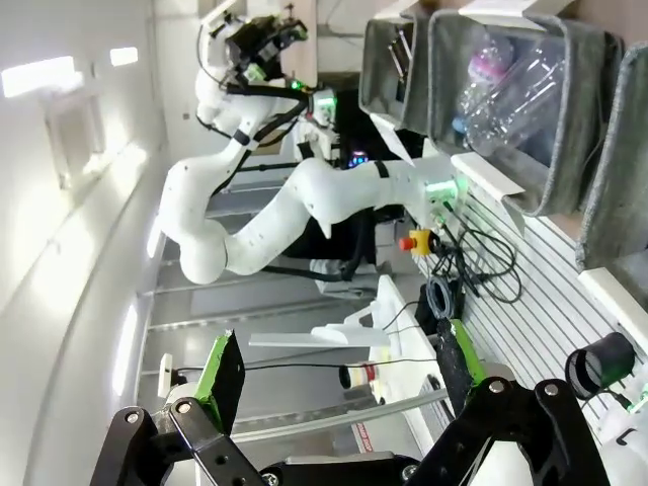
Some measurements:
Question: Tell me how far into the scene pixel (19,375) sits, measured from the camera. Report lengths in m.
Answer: Pixel (19,375) sits about 1.472 metres away.

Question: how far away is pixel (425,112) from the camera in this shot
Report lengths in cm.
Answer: Looks like 60.8 centimetres.

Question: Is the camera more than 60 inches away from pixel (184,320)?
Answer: yep

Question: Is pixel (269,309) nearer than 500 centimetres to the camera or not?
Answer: yep

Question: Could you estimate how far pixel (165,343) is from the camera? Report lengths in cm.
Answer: Looks like 336.0 centimetres.

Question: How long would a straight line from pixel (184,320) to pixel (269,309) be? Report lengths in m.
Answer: Roughly 0.920 metres in a straight line.

